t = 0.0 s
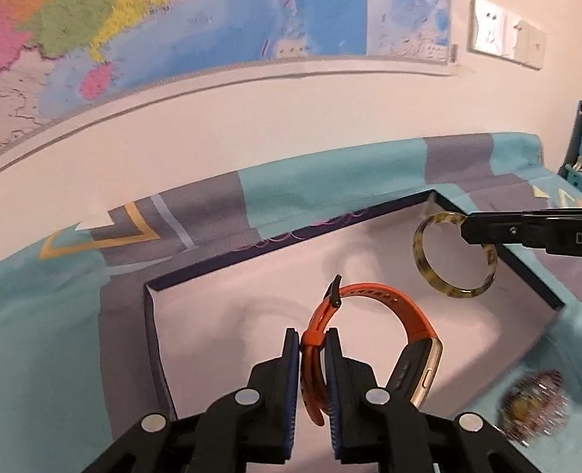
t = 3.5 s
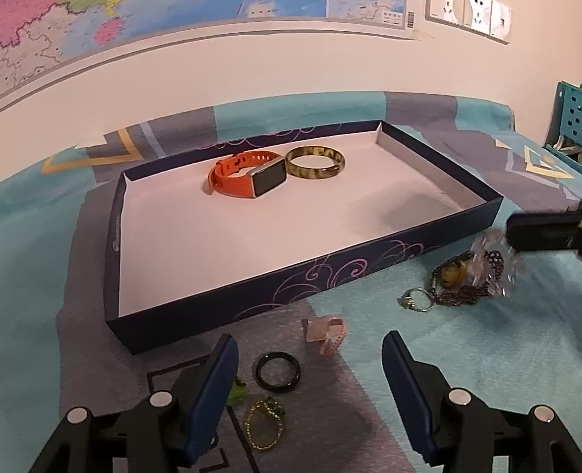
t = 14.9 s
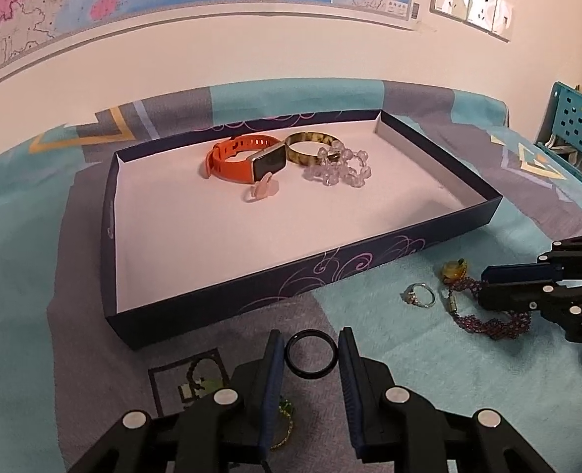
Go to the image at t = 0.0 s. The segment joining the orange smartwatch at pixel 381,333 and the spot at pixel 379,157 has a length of 231mm.
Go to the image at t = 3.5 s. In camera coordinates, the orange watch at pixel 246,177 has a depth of 248mm.
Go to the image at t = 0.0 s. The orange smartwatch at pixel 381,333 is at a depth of 209mm.
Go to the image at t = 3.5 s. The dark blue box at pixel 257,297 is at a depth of 160mm.
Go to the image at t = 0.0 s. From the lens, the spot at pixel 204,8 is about 209mm away.
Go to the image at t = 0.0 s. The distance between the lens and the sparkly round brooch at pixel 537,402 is 136mm.
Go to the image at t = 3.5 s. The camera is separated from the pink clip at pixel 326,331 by 157mm.
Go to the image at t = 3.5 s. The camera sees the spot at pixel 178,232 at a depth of 228mm.
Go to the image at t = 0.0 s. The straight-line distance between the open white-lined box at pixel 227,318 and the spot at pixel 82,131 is 224mm.
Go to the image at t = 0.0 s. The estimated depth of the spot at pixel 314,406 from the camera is 108mm.
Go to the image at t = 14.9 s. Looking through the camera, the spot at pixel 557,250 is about 159mm away.
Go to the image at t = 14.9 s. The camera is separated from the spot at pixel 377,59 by 393mm.
